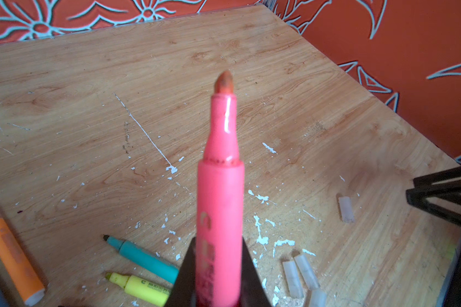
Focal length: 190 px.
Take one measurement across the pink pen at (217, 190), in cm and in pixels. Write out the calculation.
True size ~ 1.4 cm
Edges: (197, 190), (243, 191)
Size in pixels = sqrt((243 - 197)**2 + (191 - 190)**2) = 46 px
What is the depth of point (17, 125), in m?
0.27
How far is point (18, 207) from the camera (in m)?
0.22
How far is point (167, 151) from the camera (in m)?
0.30
